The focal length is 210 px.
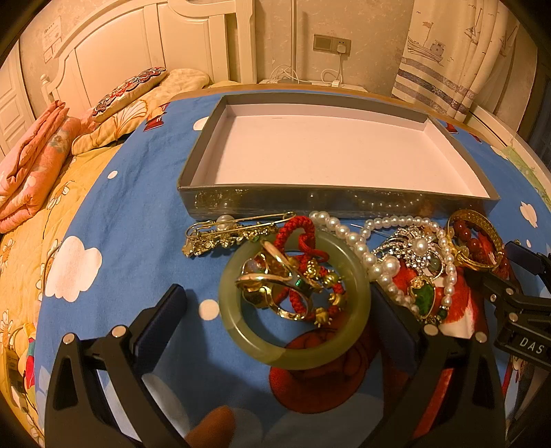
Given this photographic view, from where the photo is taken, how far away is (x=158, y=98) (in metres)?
0.561

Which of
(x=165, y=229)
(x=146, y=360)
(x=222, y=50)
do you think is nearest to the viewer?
(x=146, y=360)

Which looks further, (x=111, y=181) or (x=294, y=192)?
(x=111, y=181)

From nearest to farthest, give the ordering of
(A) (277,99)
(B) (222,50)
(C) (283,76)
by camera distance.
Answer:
(A) (277,99), (B) (222,50), (C) (283,76)

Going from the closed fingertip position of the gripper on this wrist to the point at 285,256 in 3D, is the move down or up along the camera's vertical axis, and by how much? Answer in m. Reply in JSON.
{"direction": "up", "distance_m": 0.020}

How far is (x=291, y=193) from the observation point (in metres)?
0.123

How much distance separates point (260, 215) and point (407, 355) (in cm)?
11.5

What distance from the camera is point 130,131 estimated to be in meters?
0.553

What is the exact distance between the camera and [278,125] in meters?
0.220

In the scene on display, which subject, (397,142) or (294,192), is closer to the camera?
(294,192)

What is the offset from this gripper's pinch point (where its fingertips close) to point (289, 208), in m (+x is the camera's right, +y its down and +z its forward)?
(0.009, -0.047, 0.003)

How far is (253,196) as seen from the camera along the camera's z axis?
12.5cm

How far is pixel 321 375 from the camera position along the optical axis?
3.41 inches

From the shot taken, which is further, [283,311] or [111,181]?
[111,181]

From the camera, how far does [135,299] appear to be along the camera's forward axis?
0.352 feet

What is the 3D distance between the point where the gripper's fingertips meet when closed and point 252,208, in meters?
0.049

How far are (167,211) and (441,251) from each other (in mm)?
201

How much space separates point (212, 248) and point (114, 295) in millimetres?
79

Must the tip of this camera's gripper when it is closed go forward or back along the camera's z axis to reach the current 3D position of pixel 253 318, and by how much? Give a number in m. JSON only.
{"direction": "back", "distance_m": 0.024}

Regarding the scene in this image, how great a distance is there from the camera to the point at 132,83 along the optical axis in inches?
20.74

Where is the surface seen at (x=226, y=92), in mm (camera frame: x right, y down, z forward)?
(-78, -220, 291)

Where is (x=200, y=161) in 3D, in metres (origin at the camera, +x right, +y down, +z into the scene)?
(-0.058, -0.051, 0.154)

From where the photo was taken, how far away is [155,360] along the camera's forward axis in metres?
0.068

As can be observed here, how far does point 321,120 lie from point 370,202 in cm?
15.2

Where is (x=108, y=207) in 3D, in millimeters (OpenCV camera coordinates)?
(-152, -18, 150)

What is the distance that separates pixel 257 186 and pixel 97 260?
13.7 centimetres
